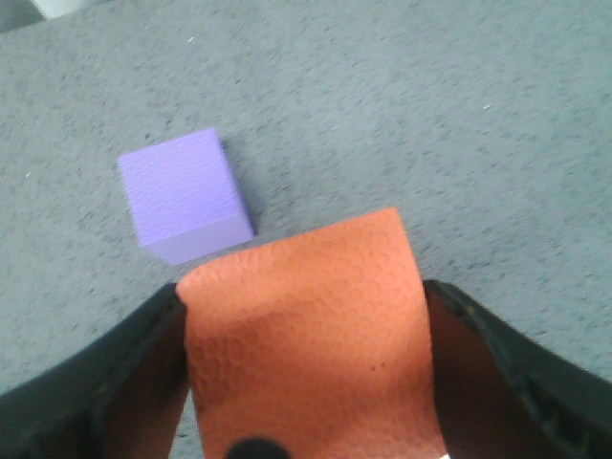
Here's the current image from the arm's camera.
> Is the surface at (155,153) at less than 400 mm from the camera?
yes
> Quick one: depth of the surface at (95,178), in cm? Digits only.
34.3
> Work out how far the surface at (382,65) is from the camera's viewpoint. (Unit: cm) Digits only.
36.3
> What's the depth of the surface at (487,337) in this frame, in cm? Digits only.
8.5
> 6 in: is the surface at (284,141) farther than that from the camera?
yes
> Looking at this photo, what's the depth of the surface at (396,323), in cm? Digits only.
10.5
